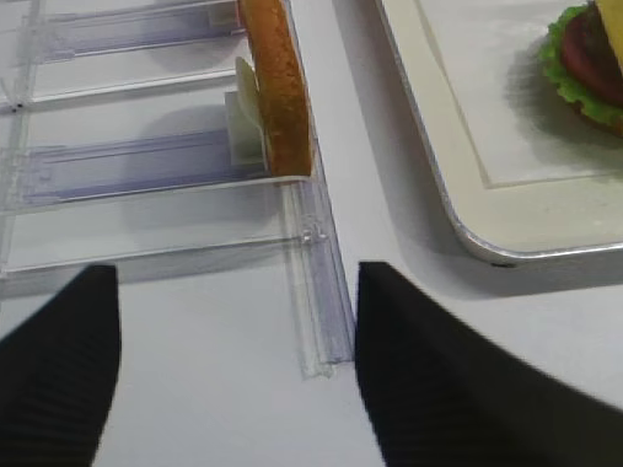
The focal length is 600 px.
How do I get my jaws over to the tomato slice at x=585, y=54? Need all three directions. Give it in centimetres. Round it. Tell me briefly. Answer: Move 19 cm right, 1 cm up and 21 cm forward.
